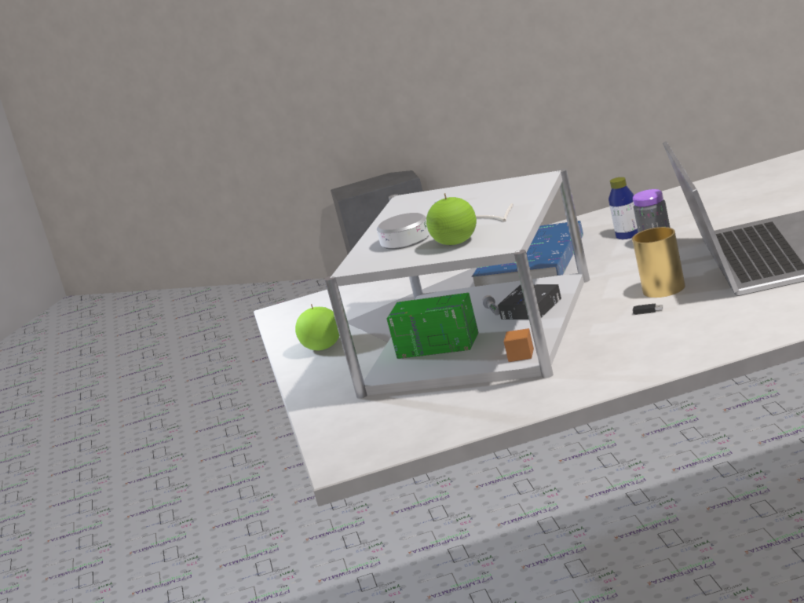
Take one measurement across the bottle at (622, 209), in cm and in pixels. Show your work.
Real size ≈ 11.9 cm
Opposite edges: (618, 177), (626, 238)
Size in the image = √((626 - 618)² + (238 - 177)²) = 62 px
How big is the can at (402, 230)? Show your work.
Real size ≈ 8.0 cm
Opposite edges: (378, 237), (425, 225)
Size in the image = √((425 - 378)² + (237 - 225)²) = 49 px
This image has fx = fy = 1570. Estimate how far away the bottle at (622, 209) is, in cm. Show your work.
Distance from the camera = focal length × real size / size in the image = 1570 × 11.9 / 62 = 301.3 cm
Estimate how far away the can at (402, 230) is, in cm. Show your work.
Distance from the camera = focal length × real size / size in the image = 1570 × 8.0 / 49 = 256.3 cm
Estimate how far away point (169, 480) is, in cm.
474.3
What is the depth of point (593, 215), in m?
3.195
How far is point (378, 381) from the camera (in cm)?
260.7
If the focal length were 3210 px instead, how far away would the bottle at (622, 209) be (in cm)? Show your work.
Distance from the camera = focal length × real size / size in the image = 3210 × 11.9 / 62 = 616.1 cm
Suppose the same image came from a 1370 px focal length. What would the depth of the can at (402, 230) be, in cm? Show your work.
Distance from the camera = focal length × real size / size in the image = 1370 × 8.0 / 49 = 223.7 cm
